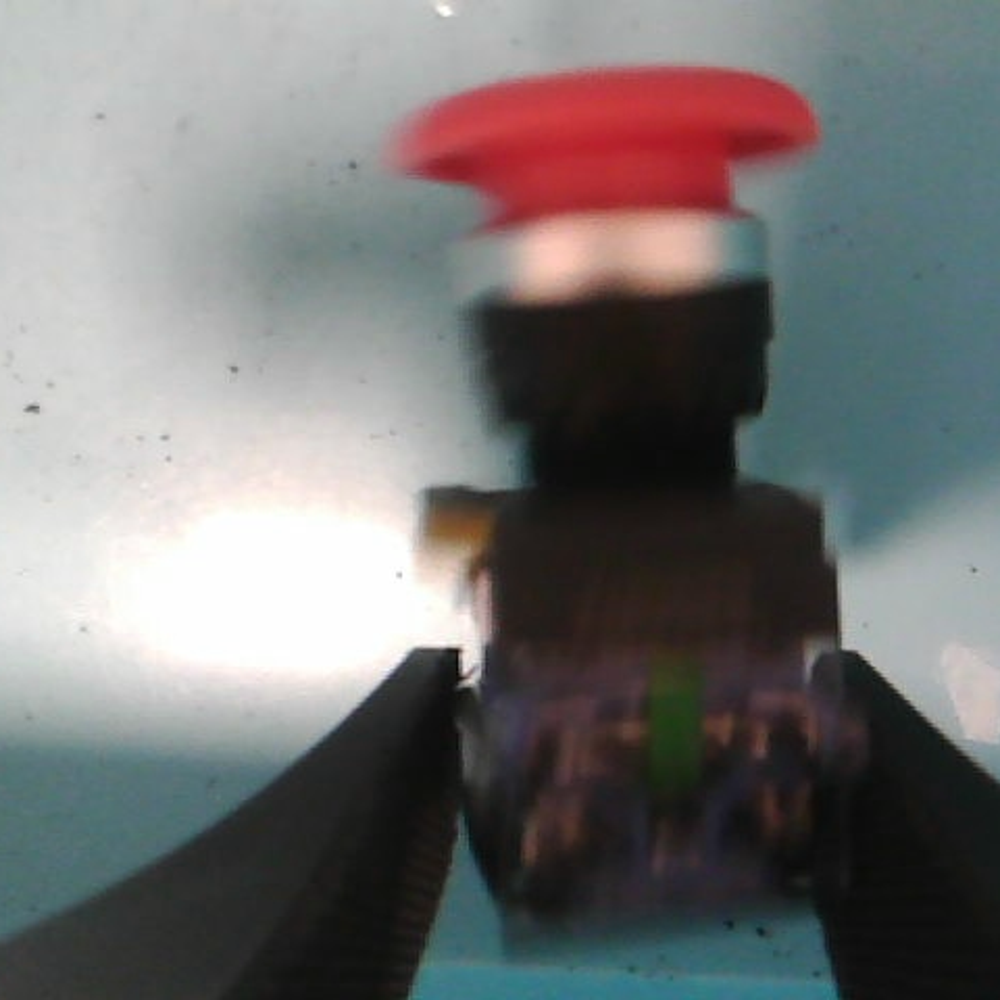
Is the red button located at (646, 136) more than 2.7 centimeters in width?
No.
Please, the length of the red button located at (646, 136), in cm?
5.6 centimeters.
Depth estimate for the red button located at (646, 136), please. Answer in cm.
10.1 centimeters.
